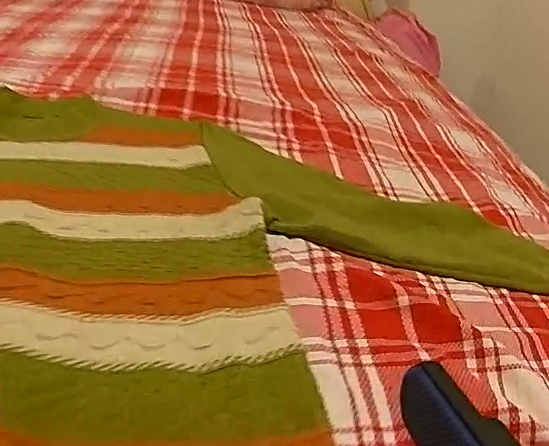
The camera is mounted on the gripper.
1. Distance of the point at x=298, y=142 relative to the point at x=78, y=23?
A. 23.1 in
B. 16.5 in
A. 23.1 in
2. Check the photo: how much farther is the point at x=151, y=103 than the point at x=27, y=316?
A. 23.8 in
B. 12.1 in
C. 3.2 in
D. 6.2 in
B. 12.1 in
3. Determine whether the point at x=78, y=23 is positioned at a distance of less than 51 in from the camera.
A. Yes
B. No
A. Yes
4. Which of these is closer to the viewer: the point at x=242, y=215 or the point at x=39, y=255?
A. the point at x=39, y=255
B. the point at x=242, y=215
A. the point at x=39, y=255
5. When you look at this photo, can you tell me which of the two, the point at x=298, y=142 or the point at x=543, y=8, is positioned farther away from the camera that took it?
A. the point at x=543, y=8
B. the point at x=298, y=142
A. the point at x=543, y=8
